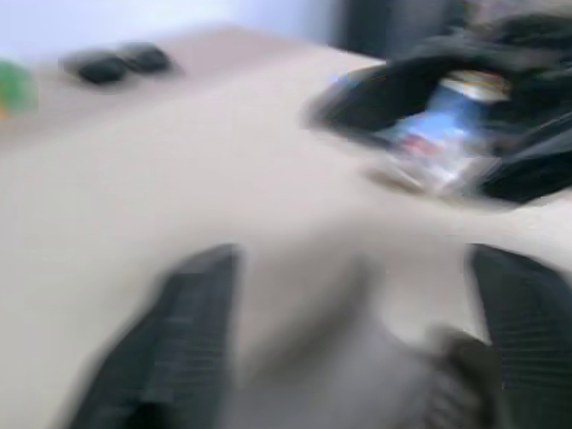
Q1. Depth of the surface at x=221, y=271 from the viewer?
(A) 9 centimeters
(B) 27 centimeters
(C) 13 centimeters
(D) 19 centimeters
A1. (A)

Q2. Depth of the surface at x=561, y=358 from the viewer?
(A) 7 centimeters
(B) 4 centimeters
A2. (A)

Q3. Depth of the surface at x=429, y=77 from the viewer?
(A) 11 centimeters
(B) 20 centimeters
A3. (B)

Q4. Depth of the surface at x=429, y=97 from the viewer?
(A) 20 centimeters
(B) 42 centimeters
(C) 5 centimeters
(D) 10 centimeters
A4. (A)

